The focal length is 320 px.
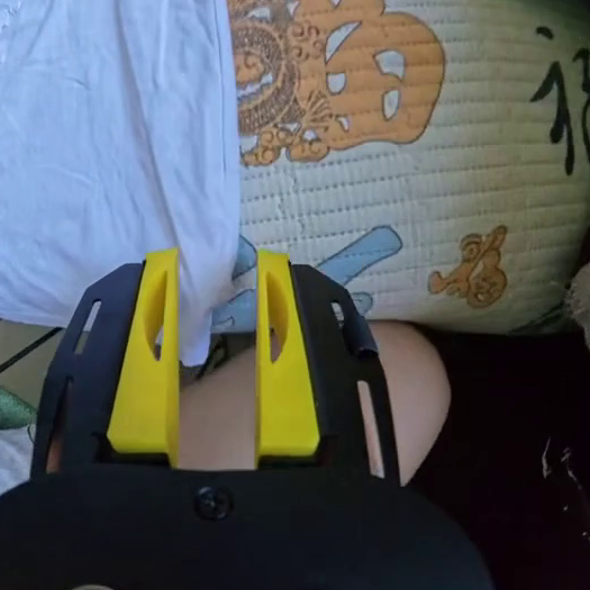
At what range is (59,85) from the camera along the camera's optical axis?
15.0cm

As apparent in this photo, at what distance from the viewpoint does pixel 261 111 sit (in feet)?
0.52

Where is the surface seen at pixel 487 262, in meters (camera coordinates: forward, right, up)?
(0.186, 0.123, 0.017)

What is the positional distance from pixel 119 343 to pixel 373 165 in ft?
0.51

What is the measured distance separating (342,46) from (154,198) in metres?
0.15

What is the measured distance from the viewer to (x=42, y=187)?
0.18m

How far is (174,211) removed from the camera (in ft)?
0.59

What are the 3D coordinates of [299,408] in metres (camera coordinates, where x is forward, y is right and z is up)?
(0.070, 0.002, -0.025)

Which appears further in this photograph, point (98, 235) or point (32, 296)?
point (32, 296)

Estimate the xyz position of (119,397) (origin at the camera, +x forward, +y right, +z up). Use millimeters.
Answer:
(62, -38, -24)

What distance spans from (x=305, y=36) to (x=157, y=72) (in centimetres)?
9.3

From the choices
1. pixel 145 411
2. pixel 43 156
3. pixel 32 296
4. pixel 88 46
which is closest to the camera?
pixel 145 411

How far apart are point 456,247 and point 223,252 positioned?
0.14m

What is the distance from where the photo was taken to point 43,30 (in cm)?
13.3

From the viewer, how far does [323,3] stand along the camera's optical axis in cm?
13.8

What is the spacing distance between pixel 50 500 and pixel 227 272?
0.16 metres

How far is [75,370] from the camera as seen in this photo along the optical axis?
0.06 m

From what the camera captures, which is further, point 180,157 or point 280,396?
point 180,157

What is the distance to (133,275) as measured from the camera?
0.09 meters

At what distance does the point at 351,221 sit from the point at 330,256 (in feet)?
0.07

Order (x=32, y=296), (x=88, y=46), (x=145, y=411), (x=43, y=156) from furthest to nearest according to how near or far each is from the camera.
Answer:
(x=32, y=296) > (x=43, y=156) > (x=88, y=46) > (x=145, y=411)

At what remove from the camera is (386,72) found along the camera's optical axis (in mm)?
153
